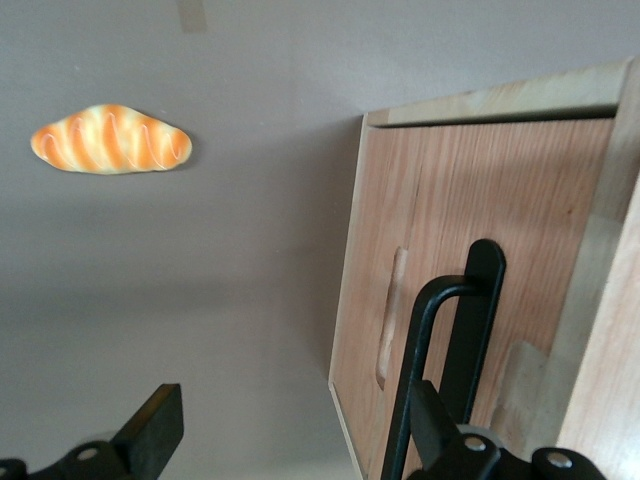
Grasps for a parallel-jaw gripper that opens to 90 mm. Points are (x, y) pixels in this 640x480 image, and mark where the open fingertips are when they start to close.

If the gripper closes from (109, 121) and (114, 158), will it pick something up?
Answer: No

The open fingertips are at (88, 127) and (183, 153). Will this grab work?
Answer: No

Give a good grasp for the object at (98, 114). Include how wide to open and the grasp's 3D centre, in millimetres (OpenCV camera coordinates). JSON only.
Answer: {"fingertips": [[108, 93], [127, 184]], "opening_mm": 85, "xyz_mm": [-198, -102, 373]}

